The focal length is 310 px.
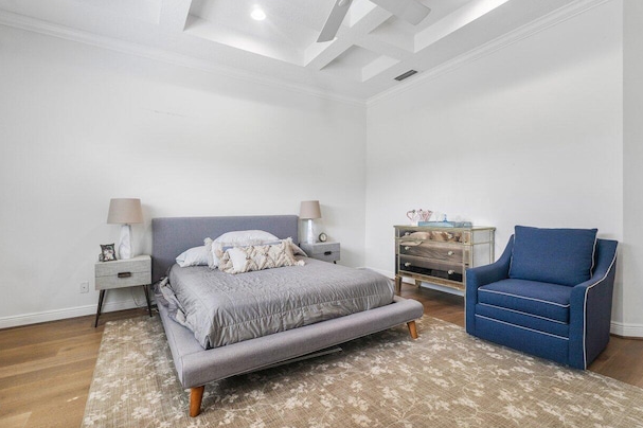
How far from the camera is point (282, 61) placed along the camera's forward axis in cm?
415

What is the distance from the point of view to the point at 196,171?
413 centimetres

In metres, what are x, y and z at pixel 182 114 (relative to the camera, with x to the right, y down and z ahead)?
(-1.80, -1.28, 4.04)

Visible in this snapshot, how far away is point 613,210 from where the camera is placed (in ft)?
9.51

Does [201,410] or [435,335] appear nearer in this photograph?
[201,410]

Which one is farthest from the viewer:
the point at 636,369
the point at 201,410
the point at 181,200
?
the point at 181,200

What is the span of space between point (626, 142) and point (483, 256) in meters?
1.72

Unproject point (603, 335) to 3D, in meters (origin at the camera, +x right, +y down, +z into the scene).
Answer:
(2.26, 0.97, 2.51)

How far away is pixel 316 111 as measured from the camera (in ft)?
17.0

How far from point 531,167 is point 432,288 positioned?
6.78 feet

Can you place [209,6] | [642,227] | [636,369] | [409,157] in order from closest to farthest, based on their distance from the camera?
[636,369] < [642,227] < [209,6] < [409,157]

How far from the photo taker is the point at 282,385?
2.13m

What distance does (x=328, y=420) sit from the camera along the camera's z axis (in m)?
1.78

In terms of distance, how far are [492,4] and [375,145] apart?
8.92ft

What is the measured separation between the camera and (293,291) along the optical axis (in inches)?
96.1

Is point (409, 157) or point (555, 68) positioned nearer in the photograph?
point (555, 68)

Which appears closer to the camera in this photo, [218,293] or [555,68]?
[218,293]

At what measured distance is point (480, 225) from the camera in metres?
3.95

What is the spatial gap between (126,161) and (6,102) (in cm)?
113

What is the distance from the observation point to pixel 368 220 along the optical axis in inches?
225

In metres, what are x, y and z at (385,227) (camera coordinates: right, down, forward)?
(1.09, 0.23, 5.34)

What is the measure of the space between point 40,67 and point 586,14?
551 centimetres

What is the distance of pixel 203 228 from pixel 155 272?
30.1 inches
